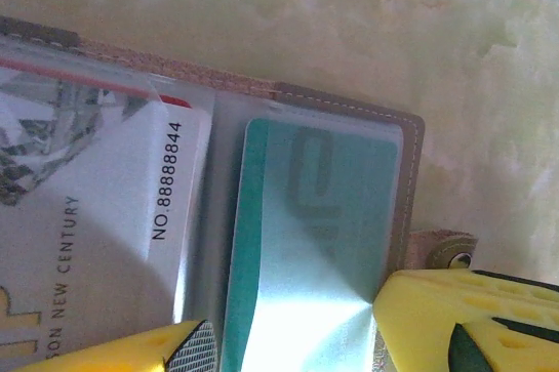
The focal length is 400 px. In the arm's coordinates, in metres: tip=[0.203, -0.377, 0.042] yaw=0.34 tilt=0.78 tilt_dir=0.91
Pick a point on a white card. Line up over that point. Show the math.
White card: pixel (91, 244)
Going straight down, the gripper lands at: (292, 295)
Gap right in the picture ≈ -0.046 m
Gap up in the picture ≈ 0.022 m
Picture right, in the arm's axes = (cos(yaw), sin(yaw)) = (cos(0.34), sin(0.34)) = (0.943, 0.333)
Picture up, in the arm's axes = (-sin(yaw), cos(yaw)) = (-0.333, 0.943)
Move = gap right · picture right + gap up · picture up = -0.046 · (0.943, 0.333) + 0.022 · (-0.333, 0.943) = (-0.051, 0.005) m
Target = tip + move = (0.203, -0.377) + (-0.051, 0.005) = (0.152, -0.372) m
Length of the move = √((-0.051)² + 0.005²) = 0.051 m
Lined up already (within 0.02 m)? 0.051 ≥ 0.02, so no
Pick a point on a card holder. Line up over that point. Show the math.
Card holder: pixel (411, 166)
Going straight down, the gripper lands at: (292, 295)
Gap right in the picture ≈ 0.054 m
Gap up in the picture ≈ 0.033 m
Picture right, in the arm's axes = (cos(yaw), sin(yaw)) = (cos(0.34), sin(0.34)) = (0.943, 0.333)
Picture up, in the arm's axes = (-sin(yaw), cos(yaw)) = (-0.333, 0.943)
Move = gap right · picture right + gap up · picture up = 0.054 · (0.943, 0.333) + 0.033 · (-0.333, 0.943) = (0.040, 0.049) m
Target = tip + move = (0.203, -0.377) + (0.040, 0.049) = (0.243, -0.328) m
Length of the move = √(0.040² + 0.049²) = 0.063 m
Lined up already (within 0.02 m)? 0.063 ≥ 0.02, so no
